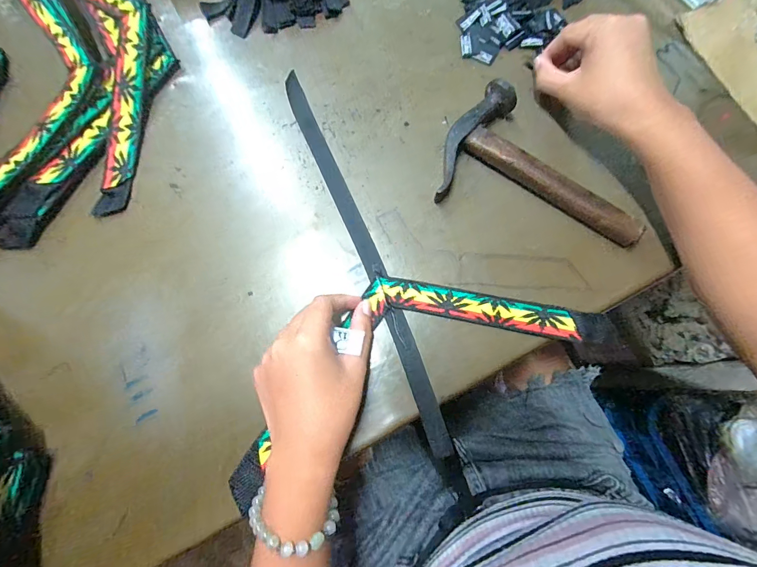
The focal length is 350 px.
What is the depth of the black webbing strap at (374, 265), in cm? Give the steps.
Edges: (291, 71), (448, 456)
True size ≈ 37.0 cm
Size in the image = √((448 - 291)² + (456 - 71)²) = 416 px
Distance from the camera = focal length × true size / size in the image = 350 × 37.0 / 416 = 31.1 cm
